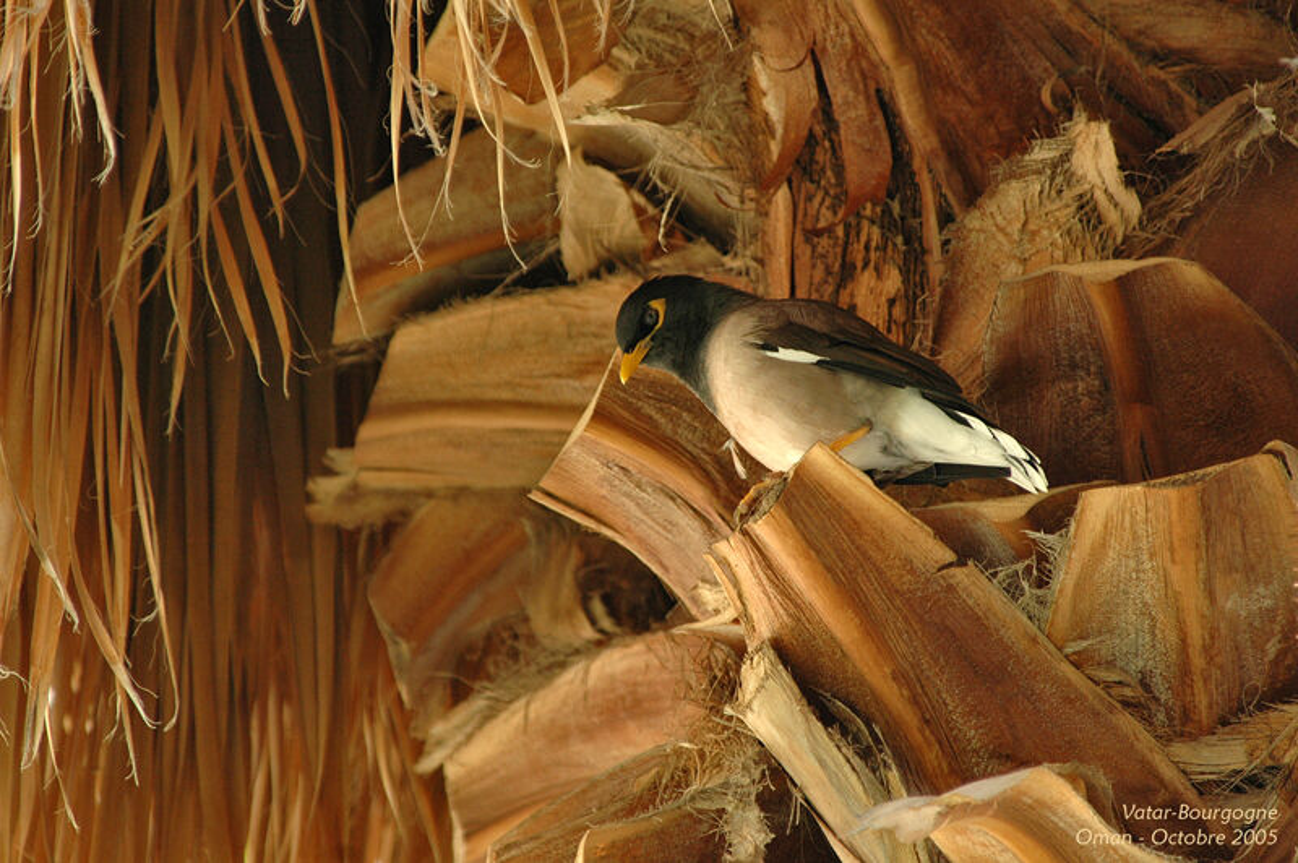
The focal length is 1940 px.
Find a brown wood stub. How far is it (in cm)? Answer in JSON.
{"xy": [649, 479], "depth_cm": 93.5}
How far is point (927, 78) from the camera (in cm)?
92.3
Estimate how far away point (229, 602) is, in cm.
105.8
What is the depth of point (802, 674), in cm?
76.9
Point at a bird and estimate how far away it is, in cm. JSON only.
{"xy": [816, 385], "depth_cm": 96.6}
